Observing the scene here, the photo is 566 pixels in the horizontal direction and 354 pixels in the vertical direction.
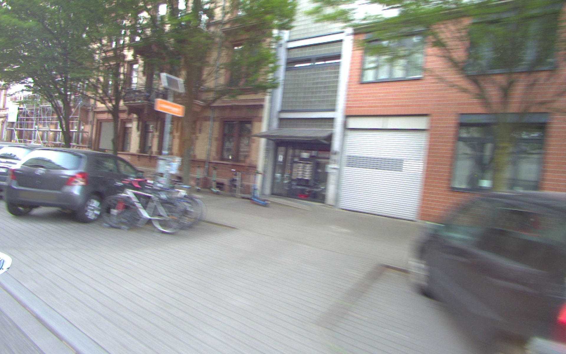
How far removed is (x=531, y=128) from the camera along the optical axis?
20.6 feet

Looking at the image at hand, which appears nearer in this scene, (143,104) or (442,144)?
(442,144)

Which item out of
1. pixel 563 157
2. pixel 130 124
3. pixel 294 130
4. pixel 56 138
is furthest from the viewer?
pixel 56 138

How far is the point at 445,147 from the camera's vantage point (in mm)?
10043

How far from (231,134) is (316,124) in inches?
282

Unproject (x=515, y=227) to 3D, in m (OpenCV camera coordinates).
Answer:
(2.00, 0.35, 2.51)

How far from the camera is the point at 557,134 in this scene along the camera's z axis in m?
8.55

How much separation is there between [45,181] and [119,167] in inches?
68.0

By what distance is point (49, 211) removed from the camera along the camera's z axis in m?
6.95

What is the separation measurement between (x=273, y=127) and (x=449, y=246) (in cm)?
1141

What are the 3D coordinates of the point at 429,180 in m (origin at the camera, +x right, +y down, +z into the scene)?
(5.12, -0.14, 10.28)

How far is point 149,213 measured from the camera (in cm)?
601

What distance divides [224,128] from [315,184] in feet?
18.8

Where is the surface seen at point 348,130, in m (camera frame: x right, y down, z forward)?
(2.68, -2.19, 12.10)

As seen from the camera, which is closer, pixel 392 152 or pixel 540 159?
pixel 540 159

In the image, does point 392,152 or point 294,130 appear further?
point 294,130

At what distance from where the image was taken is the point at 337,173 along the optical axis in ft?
39.7

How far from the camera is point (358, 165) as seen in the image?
14141 millimetres

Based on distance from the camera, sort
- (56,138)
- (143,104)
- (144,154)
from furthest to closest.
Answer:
(56,138), (144,154), (143,104)

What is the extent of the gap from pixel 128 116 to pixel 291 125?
38.0 ft

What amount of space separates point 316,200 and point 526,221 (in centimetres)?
1205

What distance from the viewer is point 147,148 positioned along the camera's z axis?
1964 cm

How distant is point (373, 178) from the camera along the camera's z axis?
37.6ft
